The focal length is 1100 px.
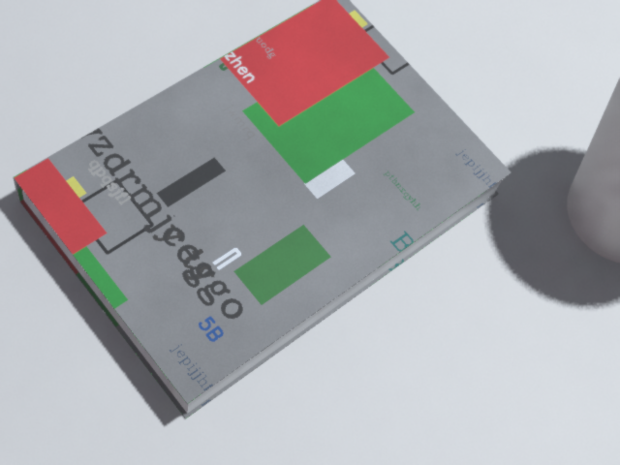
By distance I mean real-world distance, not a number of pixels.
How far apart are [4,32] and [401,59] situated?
0.683ft

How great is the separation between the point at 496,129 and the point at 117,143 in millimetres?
202

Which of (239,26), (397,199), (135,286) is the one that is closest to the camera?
(135,286)

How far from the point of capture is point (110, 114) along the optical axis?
1.844ft

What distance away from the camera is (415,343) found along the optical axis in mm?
529

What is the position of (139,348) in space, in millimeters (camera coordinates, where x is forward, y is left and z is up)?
(505, 79, -53)

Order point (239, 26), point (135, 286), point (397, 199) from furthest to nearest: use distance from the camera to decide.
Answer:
point (239, 26), point (397, 199), point (135, 286)

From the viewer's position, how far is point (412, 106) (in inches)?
22.07

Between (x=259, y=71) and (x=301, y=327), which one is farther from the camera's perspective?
(x=259, y=71)

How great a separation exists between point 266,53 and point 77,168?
115mm

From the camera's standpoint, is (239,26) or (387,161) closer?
(387,161)

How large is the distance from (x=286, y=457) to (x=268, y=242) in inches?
3.91

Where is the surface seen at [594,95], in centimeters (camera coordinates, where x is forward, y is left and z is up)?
(60.8, -15.7, 7.6)

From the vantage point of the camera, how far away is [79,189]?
51.5 cm

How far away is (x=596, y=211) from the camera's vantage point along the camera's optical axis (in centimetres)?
53.7

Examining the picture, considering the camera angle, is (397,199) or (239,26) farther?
(239,26)

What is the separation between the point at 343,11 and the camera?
22.89 inches

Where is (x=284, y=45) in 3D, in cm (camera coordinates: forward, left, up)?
(56.7, 1.3, 9.7)

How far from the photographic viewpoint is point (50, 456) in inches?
18.99

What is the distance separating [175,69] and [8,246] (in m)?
0.131

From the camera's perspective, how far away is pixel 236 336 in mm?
493

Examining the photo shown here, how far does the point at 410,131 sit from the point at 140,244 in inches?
5.83

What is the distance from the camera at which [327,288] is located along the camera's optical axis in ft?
1.672
